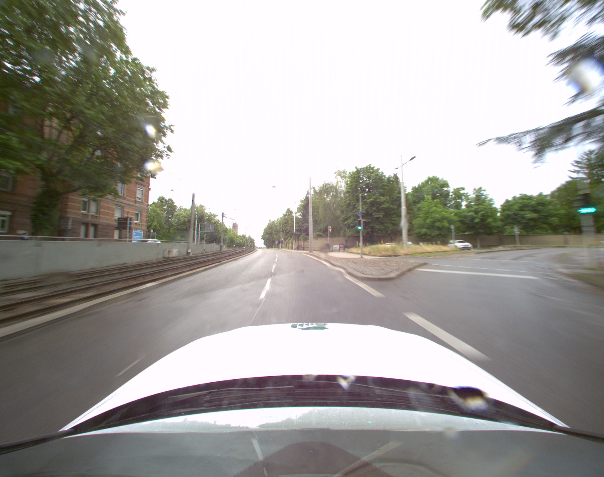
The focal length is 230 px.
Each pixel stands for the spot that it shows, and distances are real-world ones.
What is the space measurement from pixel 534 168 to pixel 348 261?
10.3 metres

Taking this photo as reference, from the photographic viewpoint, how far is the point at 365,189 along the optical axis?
40049mm

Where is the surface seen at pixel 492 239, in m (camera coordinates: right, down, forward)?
(31.67, 0.33, 38.50)

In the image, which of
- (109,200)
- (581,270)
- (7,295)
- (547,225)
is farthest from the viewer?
(547,225)

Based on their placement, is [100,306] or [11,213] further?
[11,213]

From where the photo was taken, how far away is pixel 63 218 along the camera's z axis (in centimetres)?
2108

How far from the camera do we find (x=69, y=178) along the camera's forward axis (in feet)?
60.1

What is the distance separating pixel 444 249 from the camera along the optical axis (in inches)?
924

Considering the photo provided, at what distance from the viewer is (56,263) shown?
11901 mm

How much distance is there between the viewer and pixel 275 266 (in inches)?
506

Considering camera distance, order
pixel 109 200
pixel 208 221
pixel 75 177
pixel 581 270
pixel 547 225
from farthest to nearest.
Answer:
1. pixel 208 221
2. pixel 547 225
3. pixel 109 200
4. pixel 75 177
5. pixel 581 270

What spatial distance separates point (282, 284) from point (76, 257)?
1356 cm

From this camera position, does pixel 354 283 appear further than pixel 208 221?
No

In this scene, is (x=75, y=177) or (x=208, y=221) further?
(x=208, y=221)

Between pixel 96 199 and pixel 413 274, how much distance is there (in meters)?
30.1

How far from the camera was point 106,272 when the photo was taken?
12552 mm

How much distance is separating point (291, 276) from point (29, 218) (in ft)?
96.6

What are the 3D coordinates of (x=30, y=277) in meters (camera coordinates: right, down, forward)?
(-12.34, 1.77, 10.11)

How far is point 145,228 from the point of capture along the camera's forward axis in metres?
36.2

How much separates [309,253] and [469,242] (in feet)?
79.8

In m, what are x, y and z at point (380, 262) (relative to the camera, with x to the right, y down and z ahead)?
(3.87, 1.31, 11.81)

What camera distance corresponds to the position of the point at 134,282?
9791mm

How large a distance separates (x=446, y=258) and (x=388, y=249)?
6.34m
